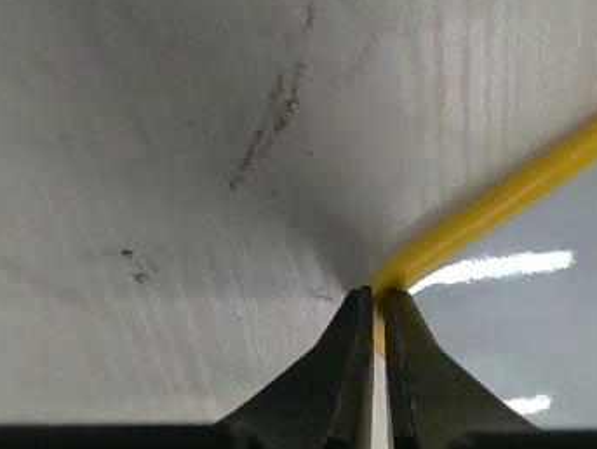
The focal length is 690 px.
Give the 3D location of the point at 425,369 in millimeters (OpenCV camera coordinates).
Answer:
(18, 20, 94)

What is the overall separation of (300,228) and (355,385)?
0.05 m

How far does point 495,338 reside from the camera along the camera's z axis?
0.16 meters

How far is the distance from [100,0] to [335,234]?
6.2cm

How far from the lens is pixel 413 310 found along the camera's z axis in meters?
0.12

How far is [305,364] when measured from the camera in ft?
0.33

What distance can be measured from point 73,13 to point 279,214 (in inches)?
2.05

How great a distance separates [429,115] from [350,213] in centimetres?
2.6

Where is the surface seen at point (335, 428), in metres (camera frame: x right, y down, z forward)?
(0.004, 0.023, 0.075)

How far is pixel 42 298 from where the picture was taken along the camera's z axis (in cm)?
15.3

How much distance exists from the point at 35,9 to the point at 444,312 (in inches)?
4.02

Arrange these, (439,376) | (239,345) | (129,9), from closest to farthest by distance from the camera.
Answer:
(439,376) < (129,9) < (239,345)

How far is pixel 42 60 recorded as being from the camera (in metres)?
0.12

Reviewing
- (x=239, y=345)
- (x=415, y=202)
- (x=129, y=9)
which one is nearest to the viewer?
(x=129, y=9)

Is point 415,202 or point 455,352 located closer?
point 415,202

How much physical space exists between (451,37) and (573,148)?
1.40 inches

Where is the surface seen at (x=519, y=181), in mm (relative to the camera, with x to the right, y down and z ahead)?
(45, -9, 136)

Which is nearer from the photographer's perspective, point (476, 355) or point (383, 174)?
point (383, 174)

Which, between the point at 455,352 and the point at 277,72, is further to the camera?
the point at 455,352

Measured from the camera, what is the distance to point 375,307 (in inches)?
5.71

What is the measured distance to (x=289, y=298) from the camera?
0.504ft

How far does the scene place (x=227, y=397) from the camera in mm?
173

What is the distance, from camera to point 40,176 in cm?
13.5
